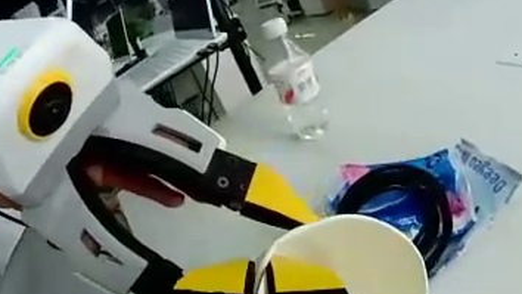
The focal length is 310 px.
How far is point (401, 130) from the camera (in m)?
0.37
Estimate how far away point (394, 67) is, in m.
0.53
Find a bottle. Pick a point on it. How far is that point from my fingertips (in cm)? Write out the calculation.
Where the fingertips would meet: at (276, 245), depth ~ 12.8 cm
Bottle: at (292, 79), depth ~ 39.7 cm
Ahead = object depth - fingertip depth = 39.7 - 12.8 = 26.9 cm
Right of the fingertips ~ 4.3 cm
Down from the fingertips ~ -10.6 cm
Total distance = sqrt(ahead**2 + right**2 + down**2) = sqrt(26.9**2 + 4.3**2 + (-10.6)**2) = 29.2 cm
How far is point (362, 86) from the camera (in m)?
0.52
